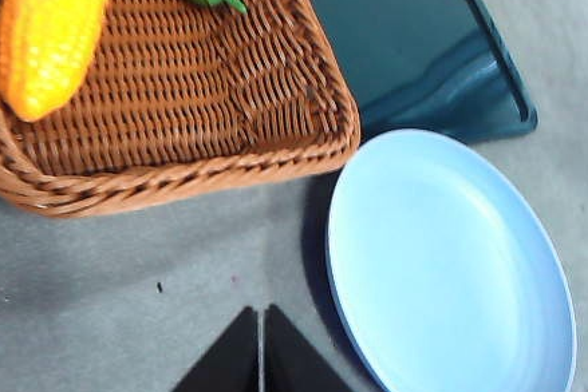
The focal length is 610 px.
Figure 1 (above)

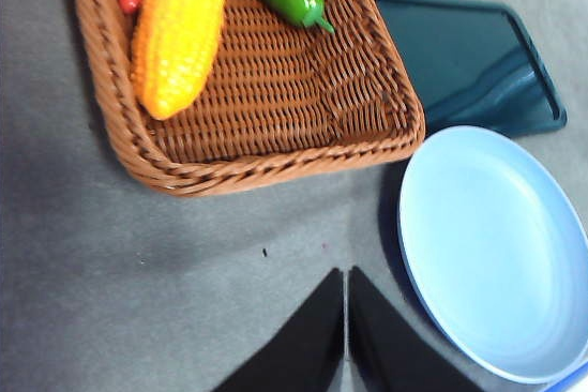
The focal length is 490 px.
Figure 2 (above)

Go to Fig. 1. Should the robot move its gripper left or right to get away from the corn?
right
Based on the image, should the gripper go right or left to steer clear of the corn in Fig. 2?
right
